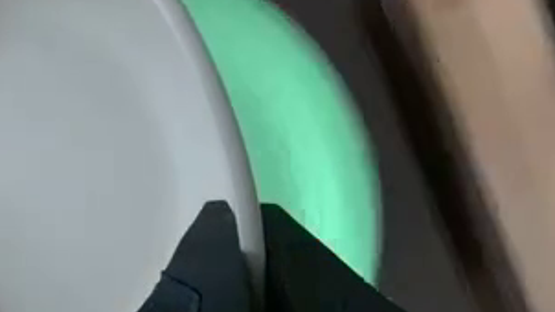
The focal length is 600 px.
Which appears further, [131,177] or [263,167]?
[263,167]

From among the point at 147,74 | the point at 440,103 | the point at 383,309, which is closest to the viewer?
the point at 383,309

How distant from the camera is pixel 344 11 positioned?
30.5cm

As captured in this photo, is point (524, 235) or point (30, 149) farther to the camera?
point (524, 235)

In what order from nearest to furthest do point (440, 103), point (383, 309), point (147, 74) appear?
point (383, 309) → point (147, 74) → point (440, 103)

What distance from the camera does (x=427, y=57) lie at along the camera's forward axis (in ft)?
0.95

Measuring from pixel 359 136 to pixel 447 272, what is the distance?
9.0 centimetres

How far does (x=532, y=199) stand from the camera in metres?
0.31

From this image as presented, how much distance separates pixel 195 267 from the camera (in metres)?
0.08

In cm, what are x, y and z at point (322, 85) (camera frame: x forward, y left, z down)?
(26.4, -1.9, -3.1)

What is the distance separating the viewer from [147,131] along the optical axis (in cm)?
13.8

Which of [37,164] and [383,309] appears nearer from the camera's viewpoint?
[383,309]

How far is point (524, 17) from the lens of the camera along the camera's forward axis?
0.31m

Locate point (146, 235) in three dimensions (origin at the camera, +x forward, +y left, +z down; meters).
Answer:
(0.144, 0.032, 0.020)

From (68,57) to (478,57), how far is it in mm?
228

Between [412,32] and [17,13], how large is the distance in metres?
0.20

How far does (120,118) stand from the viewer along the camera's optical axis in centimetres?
14.0

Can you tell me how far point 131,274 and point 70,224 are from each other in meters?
0.02

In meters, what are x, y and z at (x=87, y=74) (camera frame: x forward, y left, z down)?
(0.139, 0.046, -0.020)

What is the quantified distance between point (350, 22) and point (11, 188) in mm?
201

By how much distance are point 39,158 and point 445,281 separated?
0.713 feet

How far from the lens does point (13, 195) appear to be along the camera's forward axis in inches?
6.05

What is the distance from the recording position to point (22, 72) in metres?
0.14
